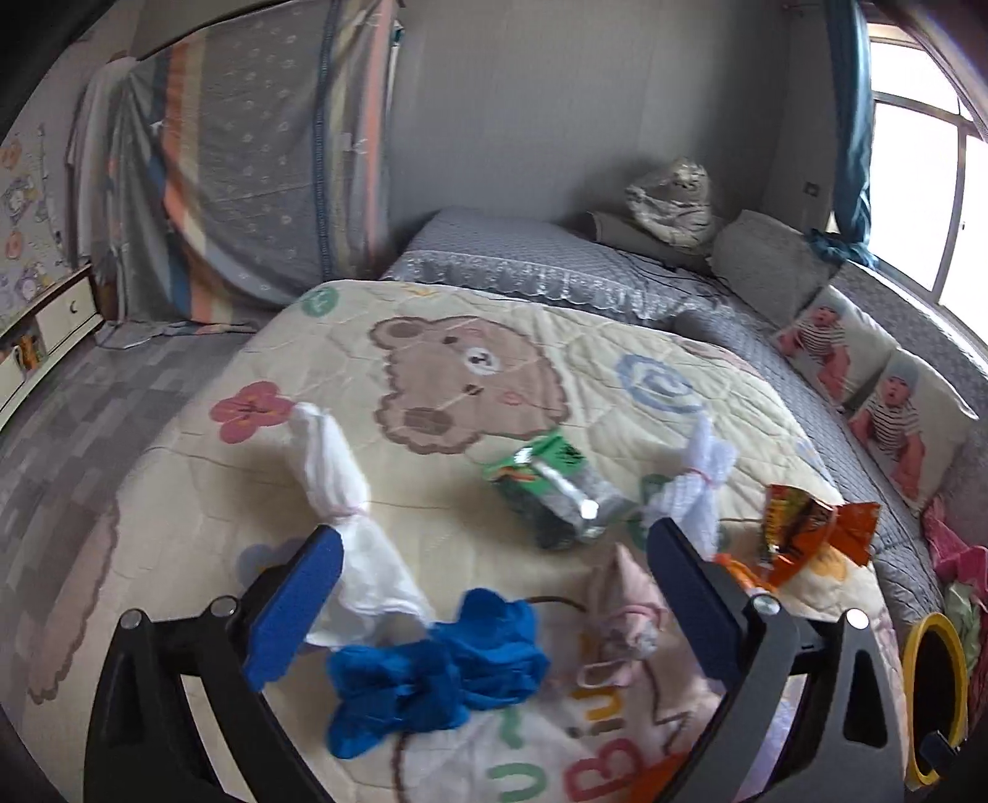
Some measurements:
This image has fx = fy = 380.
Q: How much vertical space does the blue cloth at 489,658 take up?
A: Its top is 1.6 in up.
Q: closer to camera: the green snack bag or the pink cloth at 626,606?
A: The pink cloth.
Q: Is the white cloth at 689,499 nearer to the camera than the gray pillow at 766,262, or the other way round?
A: That would be the white cloth.
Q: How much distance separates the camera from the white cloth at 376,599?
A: That's 5.7 in.
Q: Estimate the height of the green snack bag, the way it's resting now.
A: It stands 1.0 in high.
